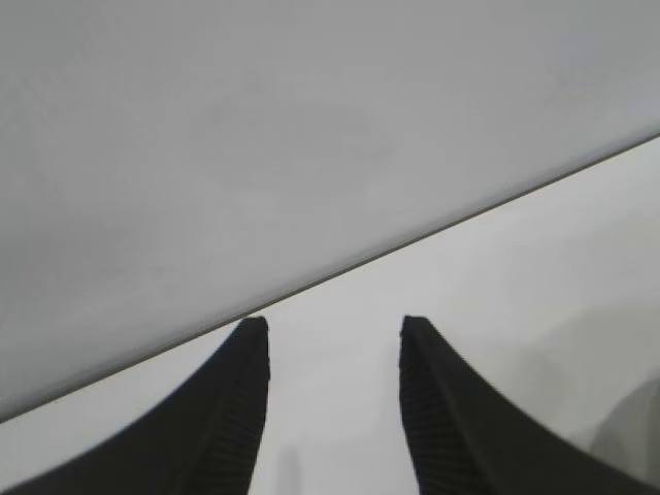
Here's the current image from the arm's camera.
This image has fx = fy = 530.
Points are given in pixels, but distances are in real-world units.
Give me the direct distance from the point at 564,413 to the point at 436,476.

My estimate is 29.1 cm.

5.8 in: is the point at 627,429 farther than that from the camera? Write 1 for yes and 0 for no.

1

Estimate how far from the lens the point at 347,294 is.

Maybe 37.7 cm.

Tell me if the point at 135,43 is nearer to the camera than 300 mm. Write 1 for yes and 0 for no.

1

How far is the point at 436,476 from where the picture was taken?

About 9.1 cm from the camera.

